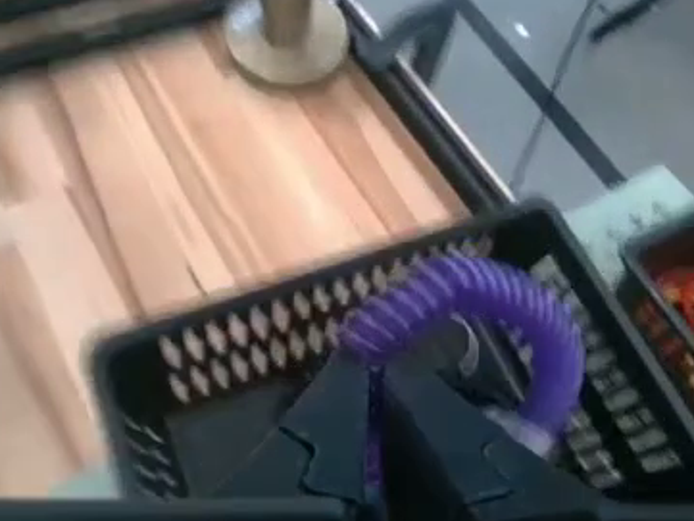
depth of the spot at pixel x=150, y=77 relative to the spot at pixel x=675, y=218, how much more 0.248 metres
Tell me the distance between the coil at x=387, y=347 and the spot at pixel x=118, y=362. 0.094 metres
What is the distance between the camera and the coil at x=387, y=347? 0.102 metres
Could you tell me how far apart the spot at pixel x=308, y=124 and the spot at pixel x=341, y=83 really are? 0.052 metres
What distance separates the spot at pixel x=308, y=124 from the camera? 0.477 metres
